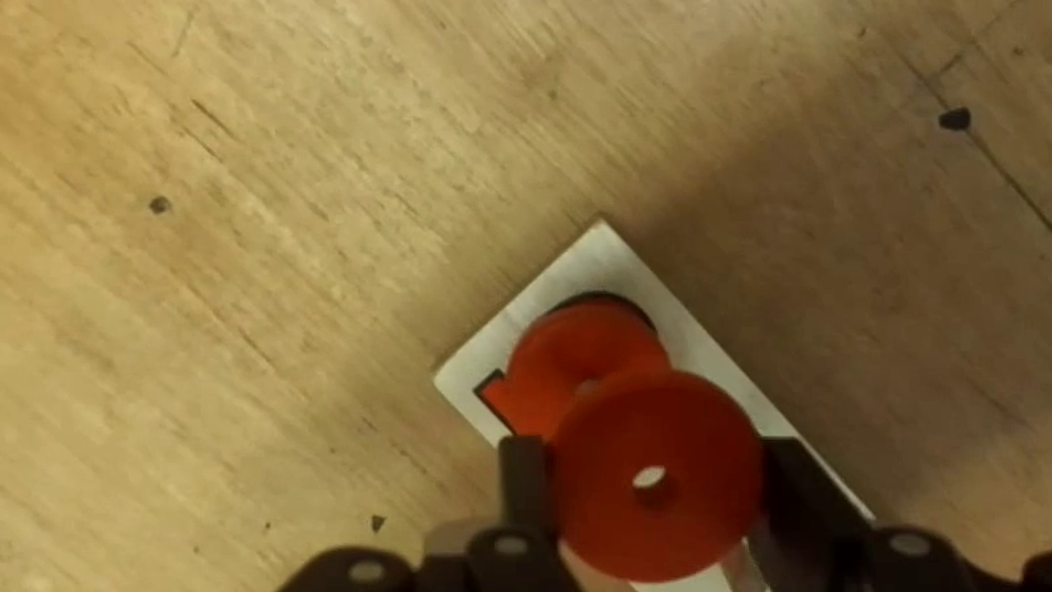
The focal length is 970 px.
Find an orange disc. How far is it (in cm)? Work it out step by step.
Location: (659, 445)
Endpoints: (651, 370), (661, 581)
Size in pixels = √((661 - 651)² + (581 - 370)²) = 211 px
Physical size ≈ 3.5 cm
Depth = focal length · physical size / size in pixels = 970 · 3.5 / 211 = 16.1 cm
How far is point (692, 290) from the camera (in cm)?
22.6
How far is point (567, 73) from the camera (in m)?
0.215
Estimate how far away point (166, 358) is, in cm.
23.6
